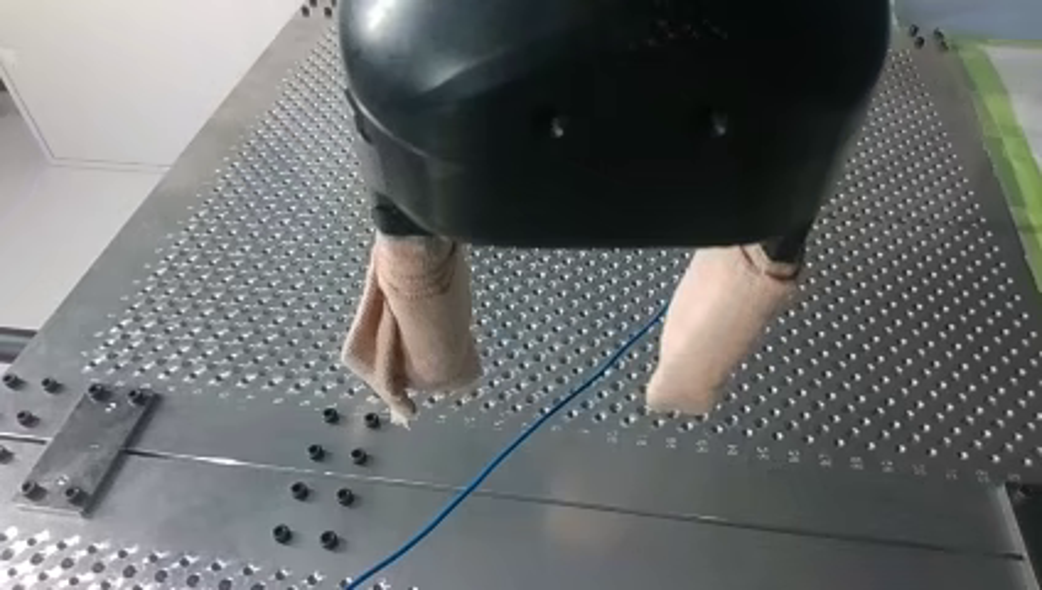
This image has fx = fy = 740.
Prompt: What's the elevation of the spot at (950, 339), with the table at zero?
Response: Its height is 0.0 inches.

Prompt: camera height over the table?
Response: It's 16.6 inches up.

